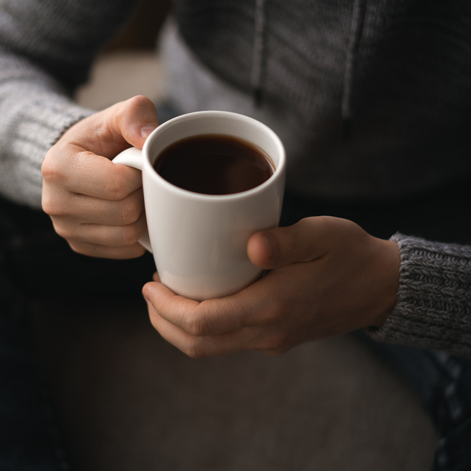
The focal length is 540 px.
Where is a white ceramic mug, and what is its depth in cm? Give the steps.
Pixel: (203, 218)
Edges: (200, 300), (214, 111)
Size in pixels = √((214 − 200)² + (300 − 111)²) = 190 px
Physical size ≈ 11.5 cm
Distance = focal length × physical size / size in pixels = 540 × 11.5 / 190 = 32.7 cm
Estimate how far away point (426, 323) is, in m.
0.396
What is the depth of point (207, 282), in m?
0.353
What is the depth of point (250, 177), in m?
0.334
